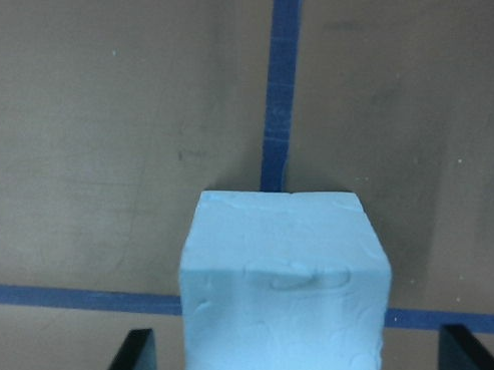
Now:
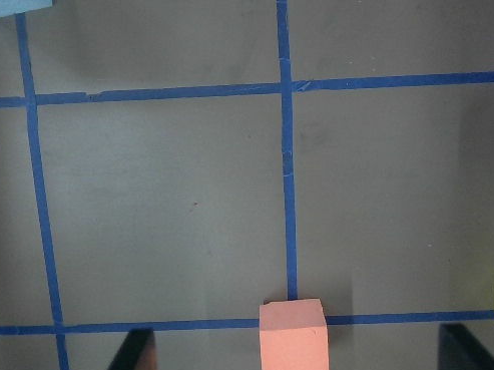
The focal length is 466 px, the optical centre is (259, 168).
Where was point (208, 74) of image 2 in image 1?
[96, 269]
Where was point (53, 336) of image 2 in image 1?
out of view
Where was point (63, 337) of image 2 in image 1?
out of view
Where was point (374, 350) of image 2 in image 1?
out of view
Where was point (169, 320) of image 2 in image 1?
out of view
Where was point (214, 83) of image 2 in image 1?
[109, 287]
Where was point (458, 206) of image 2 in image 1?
out of view
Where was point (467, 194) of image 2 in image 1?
out of view
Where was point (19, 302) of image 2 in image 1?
out of view
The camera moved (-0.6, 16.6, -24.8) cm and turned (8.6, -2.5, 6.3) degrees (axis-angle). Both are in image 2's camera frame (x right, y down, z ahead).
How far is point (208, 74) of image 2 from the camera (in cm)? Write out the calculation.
Match in image 1: (96, 269)
Lens distortion: small
With the camera's turn undone = (96, 269) rotated by (-8.6, 2.5, -6.3) degrees = (128, 360)
Parallax in y = 360 - 74 = 286 px
Pixels from centre = 360 - 168 = 192 px
Depth = (focal length · move down - pixels from centre · move ahead) / parallax = (466 · 16.6 - 192 · (-24.8)) / 286 = (7735.6 - (-4761.6)) / 286 = 12497.2 / 286 = 43.7 cm
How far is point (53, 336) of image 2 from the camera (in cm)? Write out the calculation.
Match in image 1: out of view, so can't triangulate
Depth by eye ≈ 49.0 cm
